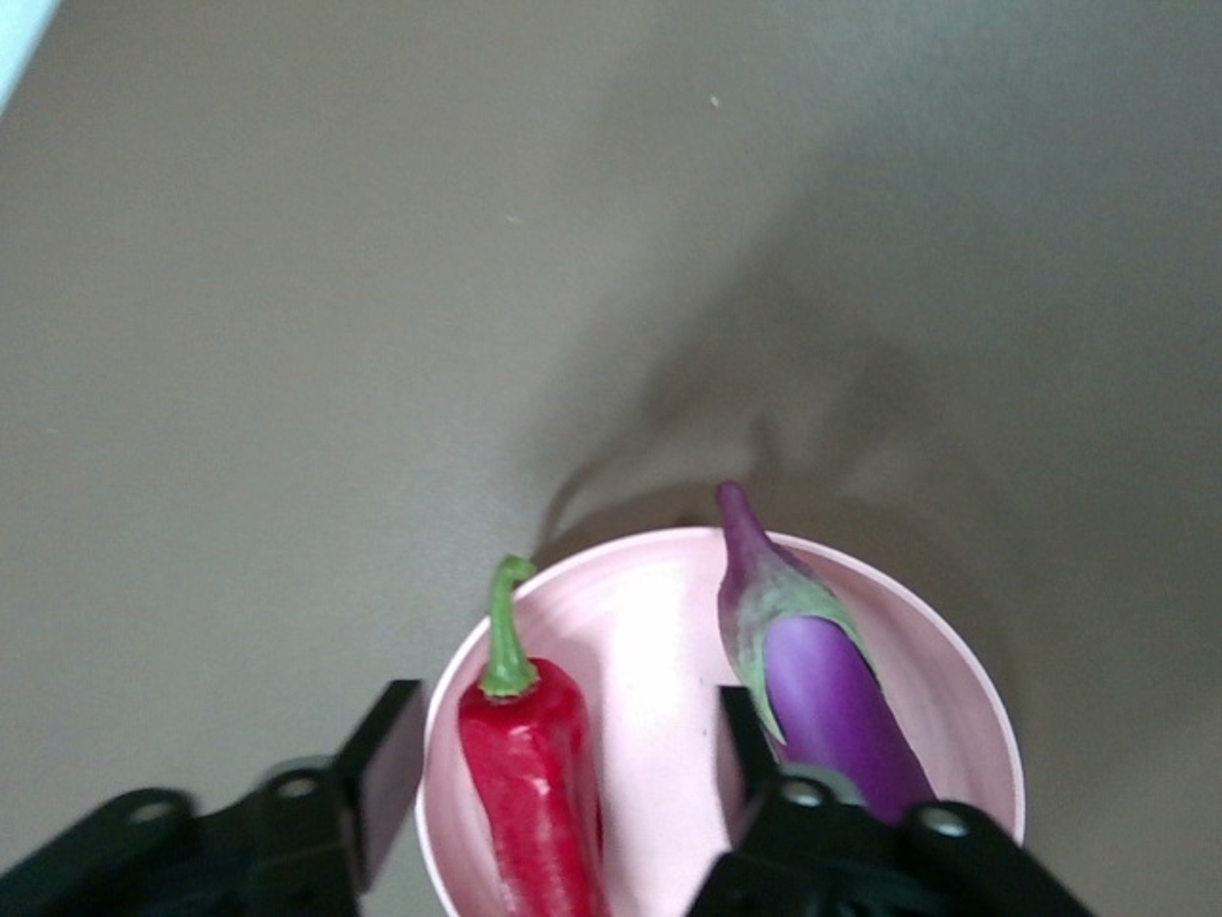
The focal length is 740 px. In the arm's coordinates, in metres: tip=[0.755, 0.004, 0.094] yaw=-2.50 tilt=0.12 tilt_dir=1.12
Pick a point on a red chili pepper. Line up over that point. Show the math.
Red chili pepper: pixel (533, 776)
Where the gripper would land: (615, 610)
Error right in the image: about -0.022 m
Error up in the image: about -0.042 m
Image right, in the arm's axes = (cos(yaw), sin(yaw)) = (cos(-2.50), sin(-2.50)) = (-0.801, -0.598)
Image up, in the arm's axes = (-sin(yaw), cos(yaw)) = (0.598, -0.801)
Move = error right * image right + error up * image up = -0.022 * (-0.801, -0.598) + (-0.042) * (0.598, -0.801) = (-0.007, 0.047) m
Goal = tip + move = (0.755, 0.004) + (-0.007, 0.047) = (0.748, 0.051) m
Length of the move = sqrt((-0.007)^2 + 0.047^2) = 0.048 m
Lined up before the move (within 0.02 m)? 0.048 >= 0.02, so no
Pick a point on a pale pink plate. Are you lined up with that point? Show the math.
Pale pink plate: pixel (652, 619)
Where the gripper would land: (615, 610)
Error right in the image: about 0.013 m
Error up in the image: about -0.003 m
Image right, in the arm's axes = (cos(yaw), sin(yaw)) = (cos(-2.50), sin(-2.50)) = (-0.801, -0.598)
Image up, in the arm's axes = (-sin(yaw), cos(yaw)) = (0.598, -0.801)
Move = error right * image right + error up * image up = 0.013 * (-0.801, -0.598) + (-0.003) * (0.598, -0.801) = (-0.012, -0.005) m
Goal = tip + move = (0.755, 0.004) + (-0.012, -0.005) = (0.743, -0.001) m
Length of the move = sqrt((-0.012)^2 + (-0.005)^2) = 0.013 m
Lined up (within 0.02 m)? 0.013 < 0.02, so yes
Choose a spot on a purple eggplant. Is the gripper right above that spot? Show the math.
Purple eggplant: pixel (823, 694)
Where the gripper would land: (615, 610)
Error right in the image: about 0.063 m
Error up in the image: about -0.007 m
Image right, in the arm's axes = (cos(yaw), sin(yaw)) = (cos(-2.50), sin(-2.50)) = (-0.801, -0.598)
Image up, in the arm's axes = (-sin(yaw), cos(yaw)) = (0.598, -0.801)
Move = error right * image right + error up * image up = 0.063 * (-0.801, -0.598) + (-0.007) * (0.598, -0.801) = (-0.055, -0.032) m
Goal = tip + move = (0.755, 0.004) + (-0.055, -0.032) = (0.700, -0.028) m
Length of the move = sqrt((-0.055)^2 + (-0.032)^2) = 0.064 m
Lined up (within 0.02 m)? 0.064 >= 0.02, so no
